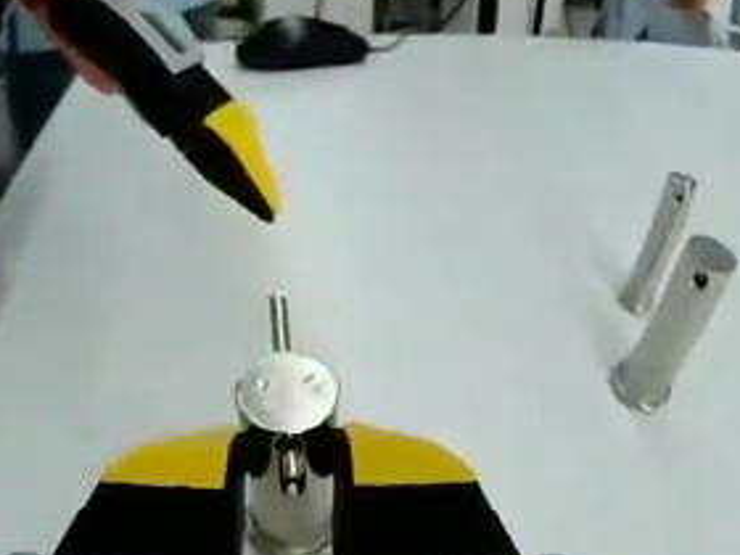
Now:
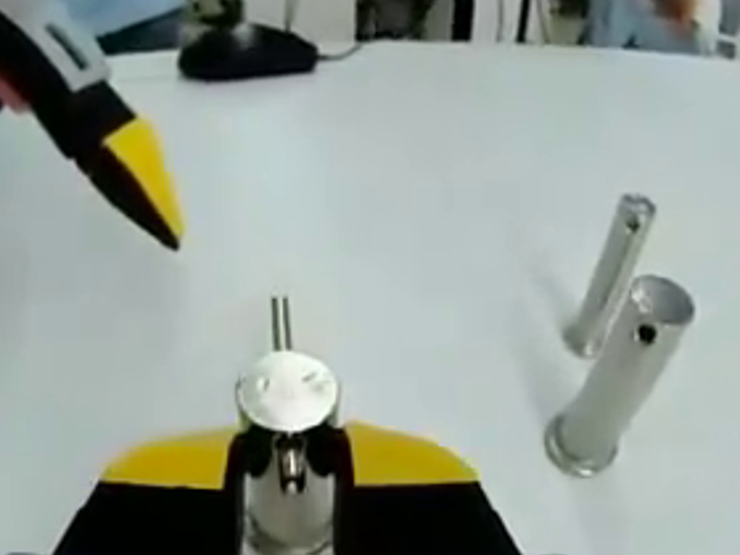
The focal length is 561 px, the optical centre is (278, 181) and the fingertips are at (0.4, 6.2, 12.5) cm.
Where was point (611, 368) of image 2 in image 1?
[667, 317]
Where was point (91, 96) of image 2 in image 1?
[189, 79]
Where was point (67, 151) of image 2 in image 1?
[163, 131]
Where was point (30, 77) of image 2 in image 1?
[126, 61]
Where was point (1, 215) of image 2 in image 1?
[76, 199]
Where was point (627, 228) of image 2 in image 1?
[674, 200]
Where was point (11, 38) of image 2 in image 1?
[110, 22]
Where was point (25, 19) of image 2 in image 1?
[121, 5]
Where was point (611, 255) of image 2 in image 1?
[660, 225]
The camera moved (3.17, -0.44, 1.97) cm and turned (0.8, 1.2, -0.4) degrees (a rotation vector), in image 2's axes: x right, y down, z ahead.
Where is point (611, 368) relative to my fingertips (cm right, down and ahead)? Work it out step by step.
Same point in image 1: (667, 317)
Lens distortion: noticeable, but triangulation still works here
With the camera's turn undone = (667, 317) rotated by (-0.8, -1.2, 0.4) degrees = (650, 326)
Parallax in y = 326 - 368 = -42 px
Pixels from centre = 326 - 181 = 145 px
Depth = (focal length · move down - pixels from centre · move ahead) / parallax = (561 · (-0.44) - 145 · 1.97) / (-42) = (-246.84 - 285.65) / (-42) = -532.49 / (-42) = 12.7 cm
Right of the camera ≈ 9.1 cm
Down from the camera ≈ 5.1 cm
Offset = (right, down, depth) - fingertips = (9.1, 5.1, 12.7) - (0.4, 6.2, 12.5) = (8.7, -1.1, 0.2) cm
Would the fingertips close on that exact spot? no
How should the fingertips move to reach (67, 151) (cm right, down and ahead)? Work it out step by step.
Same point in image 1: (163, 131)
Lens distortion: too large to triangulate
Estimated depth ≈ 19.7 cm
Right of the camera ≈ -7.8 cm
Down from the camera ≈ -1.1 cm
Offset = (right, down, depth) - fingertips = (-7.8, -1.1, 19.7) - (0.4, 6.2, 12.5) = (-8.2, -7.3, 7.2) cm
Would the fingertips close on that exact spot? no
